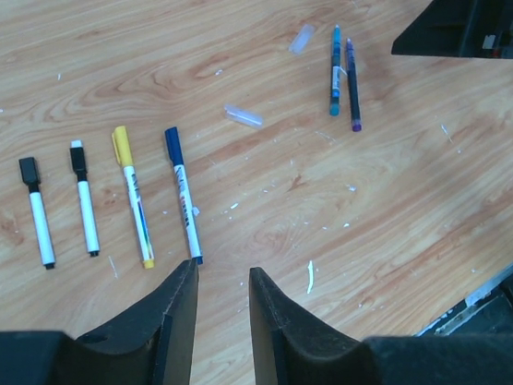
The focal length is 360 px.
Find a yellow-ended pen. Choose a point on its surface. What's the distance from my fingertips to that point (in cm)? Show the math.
Where the fingertips would meet: pixel (221, 269), depth ≈ 14.9 cm
Yellow-ended pen: pixel (120, 134), depth ≈ 35.0 cm
Ahead = object depth − fingertip depth = 35.0 − 14.9 = 20.1 cm
Right of the fingertips ≈ -9.9 cm
Down from the fingertips ≈ -10.7 cm
Straight-line distance = √(ahead² + right² + down²) = √(20.1² + (-9.9)² + (-10.7)²) = 24.8 cm
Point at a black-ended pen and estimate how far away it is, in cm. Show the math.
Position in the image: (29, 174)
Opposite edges: (27, 158), (48, 269)
Size in the image = √((48 − 27)² + (269 − 158)²) = 113 px
Actual size ≈ 10.2 cm
Depth = focal length × actual size ÷ size in the image = 360 × 10.2 ÷ 113 = 32.5 cm
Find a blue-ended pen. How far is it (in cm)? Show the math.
Position in the image: (172, 134)
Opposite edges: (170, 129), (197, 263)
Size in the image = √((197 − 170)² + (263 − 129)²) = 137 px
Actual size ≈ 13.6 cm
Depth = focal length × actual size ÷ size in the image = 360 × 13.6 ÷ 137 = 35.7 cm
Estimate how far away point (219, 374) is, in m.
0.335
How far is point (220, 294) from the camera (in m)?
0.349
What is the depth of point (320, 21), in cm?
43.7
